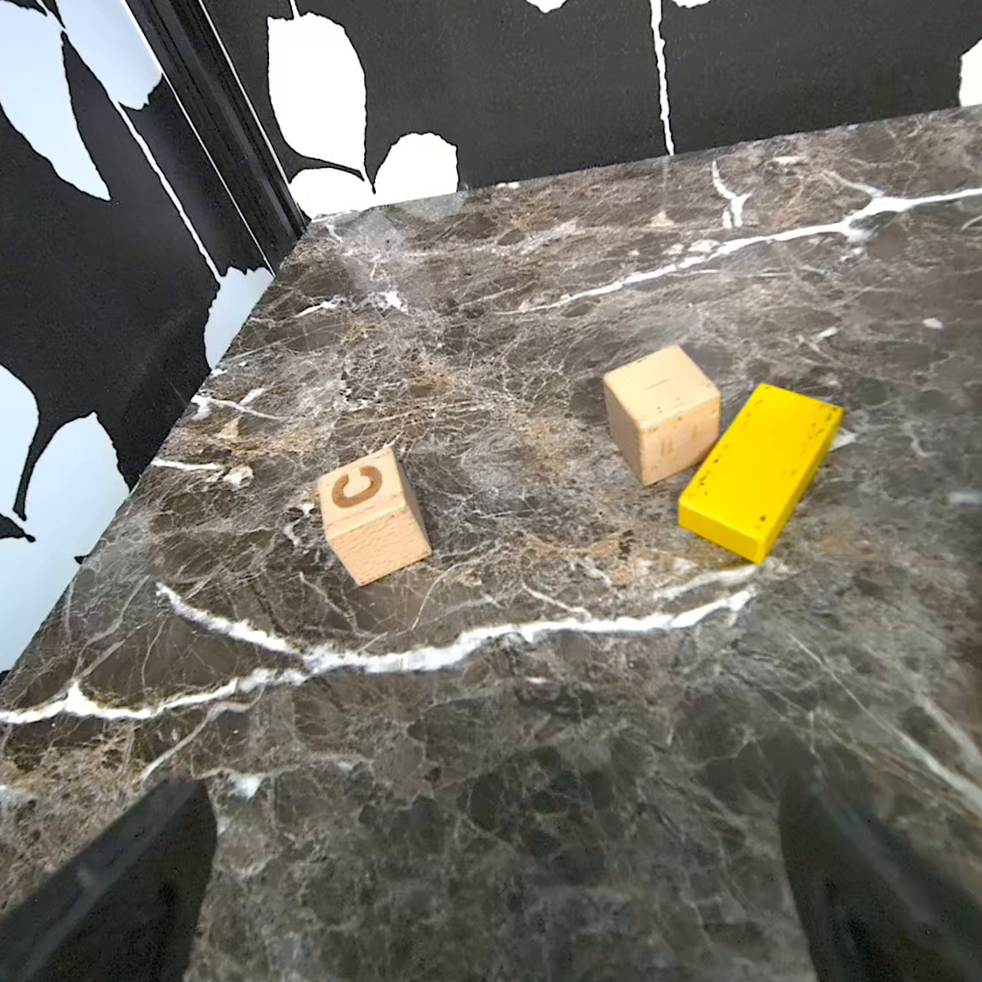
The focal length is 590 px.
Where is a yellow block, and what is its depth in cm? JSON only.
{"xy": [749, 485], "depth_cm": 18.5}
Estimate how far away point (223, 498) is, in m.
0.269
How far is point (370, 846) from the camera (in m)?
0.161
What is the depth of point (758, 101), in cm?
35.9
